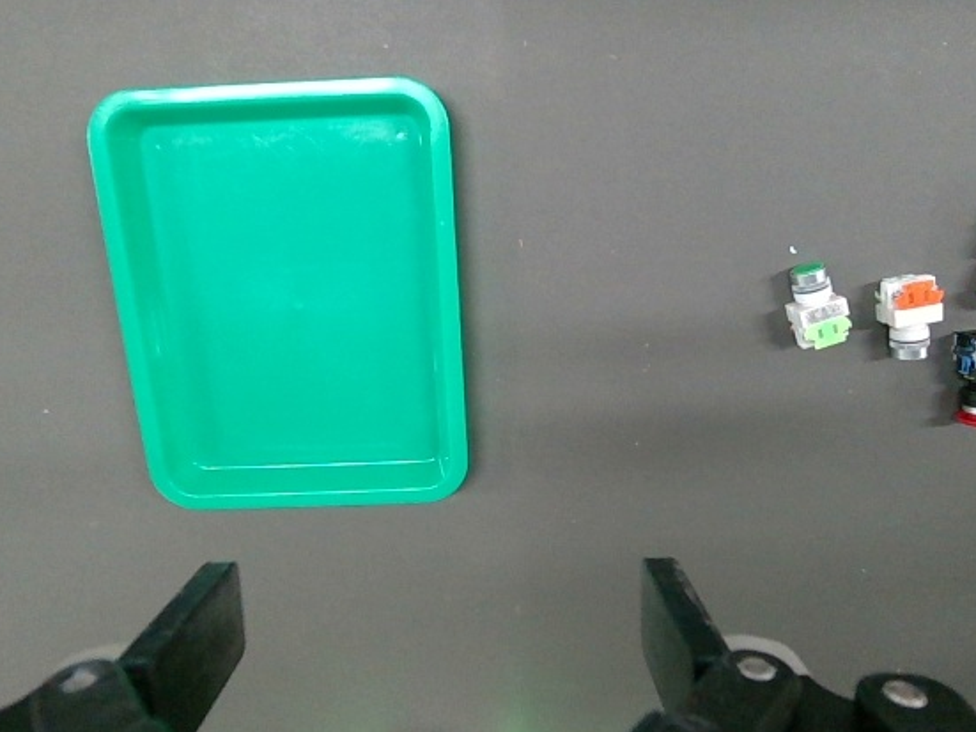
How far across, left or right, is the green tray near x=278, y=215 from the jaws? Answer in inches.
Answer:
6.0 inches left
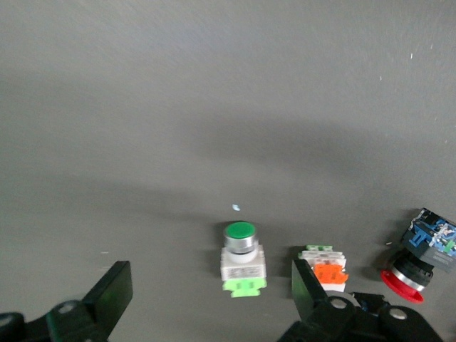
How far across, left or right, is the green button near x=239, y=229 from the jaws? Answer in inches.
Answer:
0.7 inches right
